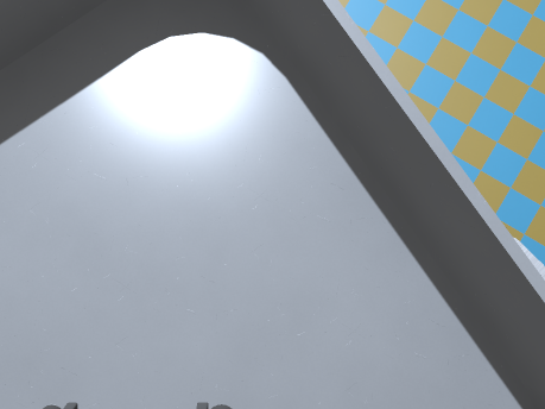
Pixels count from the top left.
Could you figure out which of the bin at [191, 250] and the point at [385, 83] is farther away?
A. the bin at [191, 250]
B. the point at [385, 83]
A.
How far apart, point to point, are the bin at [191, 250] and the point at [495, 20]?
A. 9.2 cm
B. 16.7 cm
C. 30.4 cm
D. 55.2 cm
B.
At what distance from the camera does the point at [232, 190] appear?
A. 20.7 cm
B. 62.6 cm
C. 108.9 cm
D. 36.0 cm
A.
